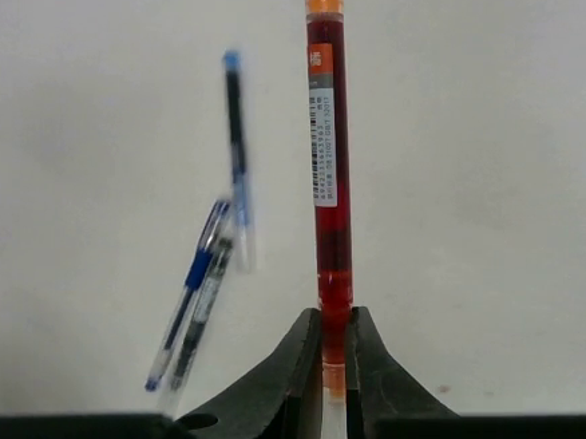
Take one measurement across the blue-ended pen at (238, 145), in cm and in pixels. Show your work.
Actual span ≈ 14.0 cm
Endpoints: (232, 51), (246, 271)
Span in pixels = √((246 - 232)² + (271 - 51)²) = 220 px
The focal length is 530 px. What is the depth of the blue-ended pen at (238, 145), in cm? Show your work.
Depth = focal length × actual span / span in pixels = 530 × 14.0 / 220 = 33.7 cm
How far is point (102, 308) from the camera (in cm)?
38.8
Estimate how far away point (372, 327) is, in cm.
12.4
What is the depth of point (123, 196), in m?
0.376
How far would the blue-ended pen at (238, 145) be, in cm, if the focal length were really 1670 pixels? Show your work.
Depth = focal length × actual span / span in pixels = 1670 × 14.0 / 220 = 106.3 cm
